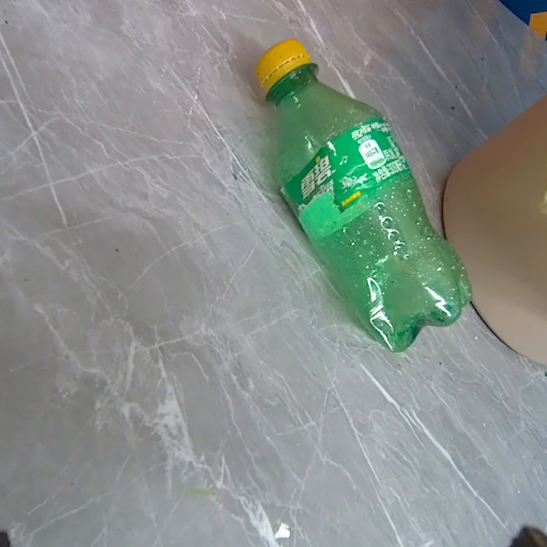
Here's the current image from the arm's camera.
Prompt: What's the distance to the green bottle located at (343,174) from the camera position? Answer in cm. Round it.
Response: 25

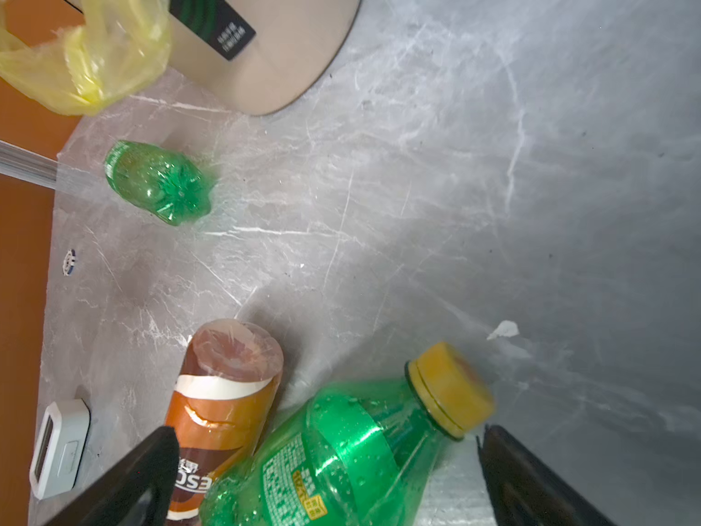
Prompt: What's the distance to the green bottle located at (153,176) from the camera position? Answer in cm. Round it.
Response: 25

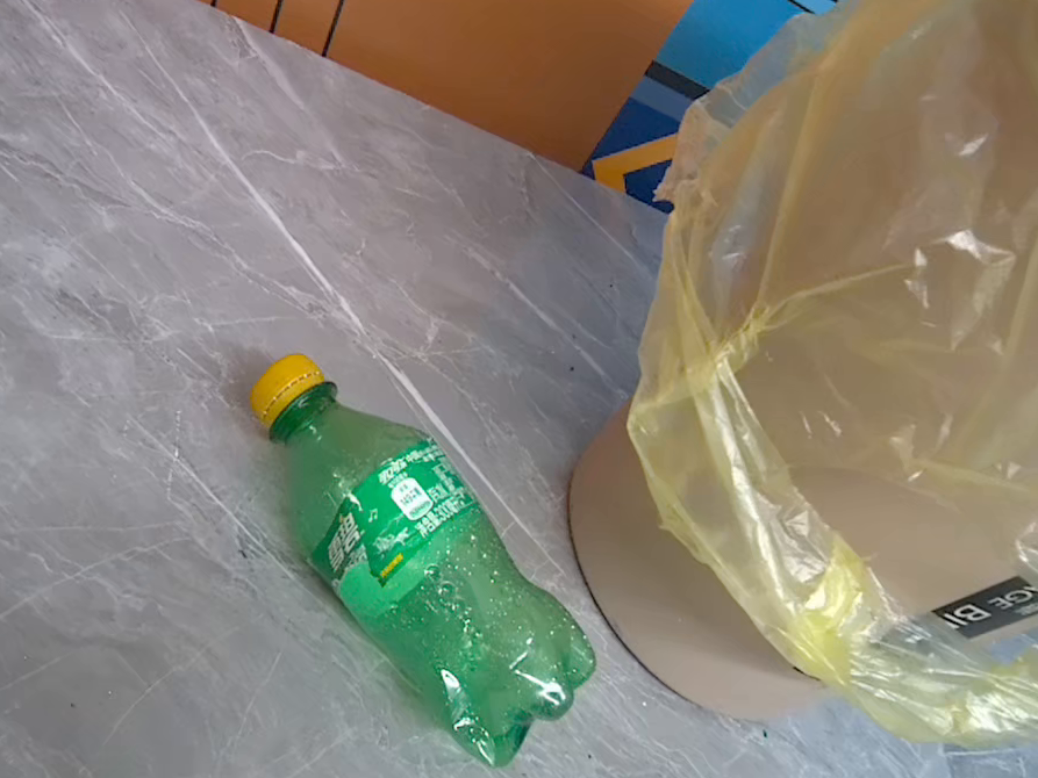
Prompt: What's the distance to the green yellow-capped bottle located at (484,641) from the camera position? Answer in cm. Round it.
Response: 26

